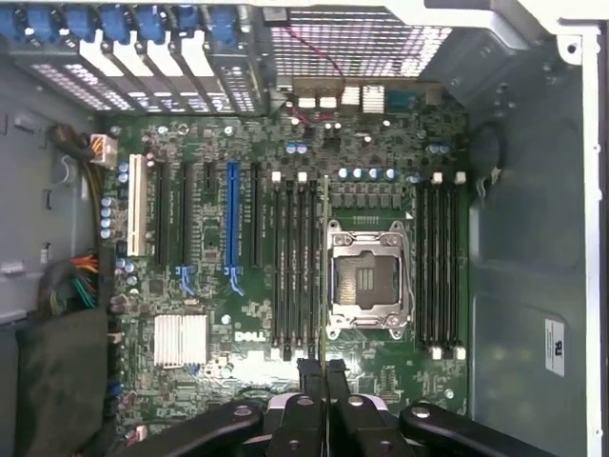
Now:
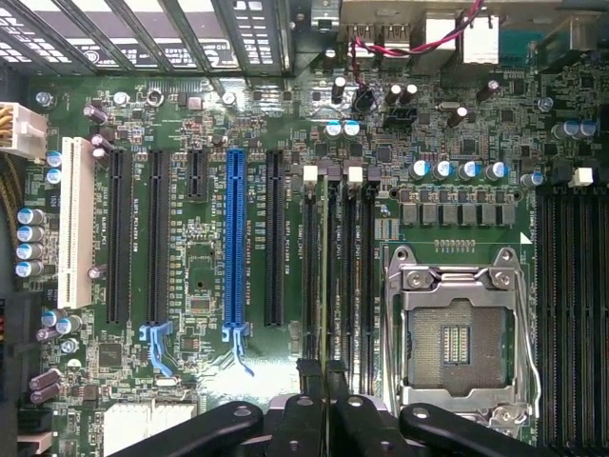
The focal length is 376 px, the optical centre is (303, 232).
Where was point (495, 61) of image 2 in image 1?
[381, 111]
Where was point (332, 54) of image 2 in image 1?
[290, 105]
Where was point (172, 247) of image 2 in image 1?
[194, 220]
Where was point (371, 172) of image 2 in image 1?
[311, 175]
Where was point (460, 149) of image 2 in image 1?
[369, 160]
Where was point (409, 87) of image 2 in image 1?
[336, 124]
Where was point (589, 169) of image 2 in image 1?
[440, 173]
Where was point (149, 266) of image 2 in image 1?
[180, 232]
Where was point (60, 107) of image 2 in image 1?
[125, 135]
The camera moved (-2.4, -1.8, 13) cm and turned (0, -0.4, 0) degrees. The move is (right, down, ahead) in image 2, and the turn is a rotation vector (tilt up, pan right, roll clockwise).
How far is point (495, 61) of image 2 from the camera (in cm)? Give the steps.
Same point in image 1: (381, 111)
Lens distortion: small
With the camera's turn undone = (381, 111) rotated by (0, 0.4, 0) degrees = (384, 111)
Disparity in x = 384 − 495 = -111 px
Pixels from centre = 384 − 303 = 81 px
Depth = (focal length × move right − pixels from centre × move ahead) ÷ disparity = (376 × (-2.4) − 81 × 13) ÷ (-111) = (-902.4 − 1053) ÷ (-111) = -1955.4 ÷ (-111) = 17.6 cm
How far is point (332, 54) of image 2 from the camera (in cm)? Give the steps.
Same point in image 1: (290, 105)
Lens distortion: small
With the camera's turn undone = (290, 105) rotated by (0, 0.4, 0) degrees = (293, 105)
Disparity in y = 105 − 54 = 51 px
Pixels from centre = 105 − 232 = -127 px
Depth = (focal length × move down − pixels from centre × move ahead) ÷ disparity = (376 × (-1.8) − (-127) × 13) ÷ 51 = (-676.8 − (-1651)) ÷ 51 = 974.2 ÷ 51 = 19.1 cm
